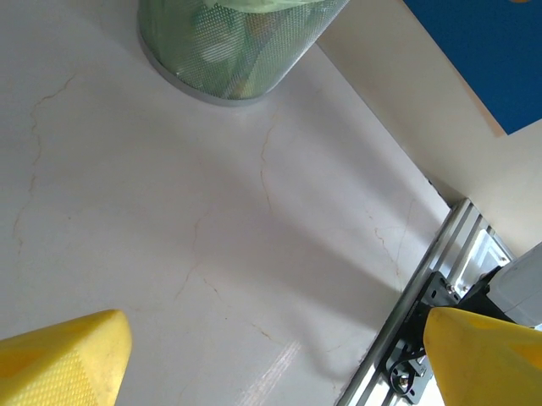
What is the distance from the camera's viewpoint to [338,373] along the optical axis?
1.299ft

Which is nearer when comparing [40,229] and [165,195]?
[40,229]

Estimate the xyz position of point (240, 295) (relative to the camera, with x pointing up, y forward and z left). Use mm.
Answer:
(-105, 374, 35)

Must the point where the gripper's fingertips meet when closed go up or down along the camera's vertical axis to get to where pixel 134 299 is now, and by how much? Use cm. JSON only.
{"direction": "down", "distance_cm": 6.0}

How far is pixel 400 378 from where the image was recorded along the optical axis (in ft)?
1.389

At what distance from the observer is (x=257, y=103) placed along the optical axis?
0.491 m

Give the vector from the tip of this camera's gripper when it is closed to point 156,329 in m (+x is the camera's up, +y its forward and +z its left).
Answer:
(-0.089, 0.230, 0.114)

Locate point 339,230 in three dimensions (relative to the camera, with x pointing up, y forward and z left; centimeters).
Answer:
(-4.0, 47.7, -9.7)

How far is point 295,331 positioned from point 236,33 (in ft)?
1.096

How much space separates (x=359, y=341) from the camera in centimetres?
42.6

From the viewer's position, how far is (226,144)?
1.442ft

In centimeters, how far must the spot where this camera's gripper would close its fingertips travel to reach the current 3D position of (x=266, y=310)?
30.3

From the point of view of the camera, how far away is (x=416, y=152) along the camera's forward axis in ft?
2.256

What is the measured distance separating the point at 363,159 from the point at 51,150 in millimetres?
439

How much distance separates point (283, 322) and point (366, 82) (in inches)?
20.29

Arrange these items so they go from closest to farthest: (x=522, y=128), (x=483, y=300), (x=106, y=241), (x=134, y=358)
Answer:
(x=134, y=358) → (x=106, y=241) → (x=483, y=300) → (x=522, y=128)

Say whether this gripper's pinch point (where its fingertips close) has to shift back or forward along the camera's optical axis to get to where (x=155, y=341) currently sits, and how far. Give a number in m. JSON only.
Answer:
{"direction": "forward", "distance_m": 0.226}

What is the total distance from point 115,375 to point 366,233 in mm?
450

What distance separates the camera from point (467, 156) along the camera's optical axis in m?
0.626

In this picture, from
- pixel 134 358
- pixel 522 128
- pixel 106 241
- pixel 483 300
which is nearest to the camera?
pixel 134 358

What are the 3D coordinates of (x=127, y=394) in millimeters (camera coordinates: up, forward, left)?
(-172, 294, 129)

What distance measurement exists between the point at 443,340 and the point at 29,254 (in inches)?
13.31

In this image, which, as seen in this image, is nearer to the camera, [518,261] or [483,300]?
[518,261]

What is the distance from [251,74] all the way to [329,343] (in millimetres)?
341

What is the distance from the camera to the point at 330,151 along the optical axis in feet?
1.725

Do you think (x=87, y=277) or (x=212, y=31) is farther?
(x=212, y=31)

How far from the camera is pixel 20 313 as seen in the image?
280 mm
